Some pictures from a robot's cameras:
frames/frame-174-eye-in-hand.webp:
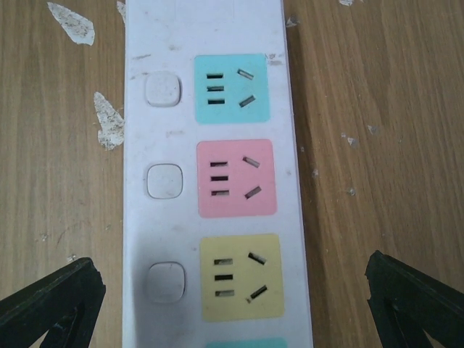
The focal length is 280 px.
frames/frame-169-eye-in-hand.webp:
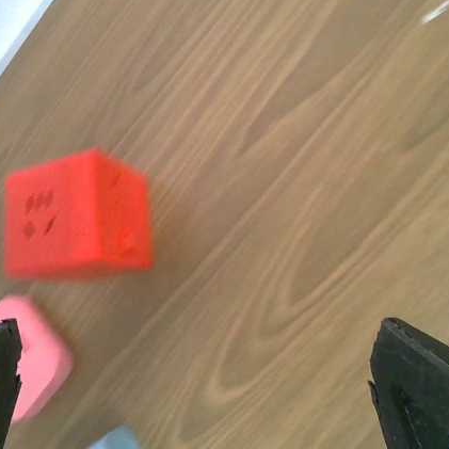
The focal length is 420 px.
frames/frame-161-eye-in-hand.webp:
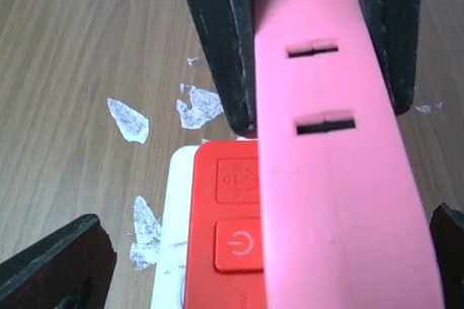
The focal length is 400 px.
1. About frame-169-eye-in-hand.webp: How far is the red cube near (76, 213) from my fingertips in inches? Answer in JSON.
{"result_in": 5.0}
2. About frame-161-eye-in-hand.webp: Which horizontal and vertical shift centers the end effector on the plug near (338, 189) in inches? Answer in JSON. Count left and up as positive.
{"left_in": -0.3, "up_in": 1.7}
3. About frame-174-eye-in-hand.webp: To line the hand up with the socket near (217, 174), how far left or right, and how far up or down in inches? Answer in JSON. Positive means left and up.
{"left_in": 0.3, "up_in": 0.7}
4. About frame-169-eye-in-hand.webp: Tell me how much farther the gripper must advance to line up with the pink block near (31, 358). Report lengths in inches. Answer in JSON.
{"result_in": 4.4}
